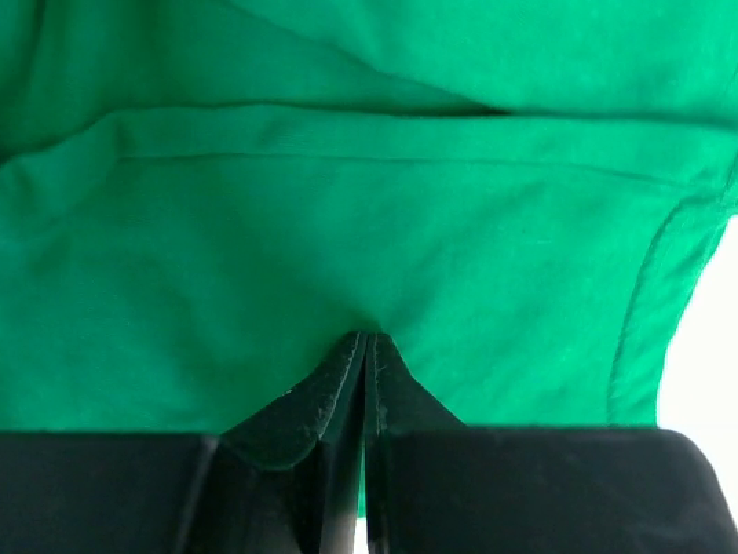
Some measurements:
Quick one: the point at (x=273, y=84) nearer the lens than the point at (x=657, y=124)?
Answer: yes
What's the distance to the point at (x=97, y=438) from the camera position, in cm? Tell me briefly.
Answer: Approximately 3.5 centimeters.
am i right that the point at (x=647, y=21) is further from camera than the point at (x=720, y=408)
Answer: no
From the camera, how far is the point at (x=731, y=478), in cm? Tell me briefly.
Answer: It's 25.0 centimeters away.
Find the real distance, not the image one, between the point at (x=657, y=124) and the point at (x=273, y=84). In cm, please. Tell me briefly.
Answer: About 9.8 centimeters apart.
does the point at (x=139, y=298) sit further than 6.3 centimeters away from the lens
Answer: yes
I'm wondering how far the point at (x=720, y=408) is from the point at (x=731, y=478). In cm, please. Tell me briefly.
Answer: About 5.6 centimeters.
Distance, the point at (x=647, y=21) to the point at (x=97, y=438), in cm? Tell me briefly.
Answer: Just about 14.5 centimeters.
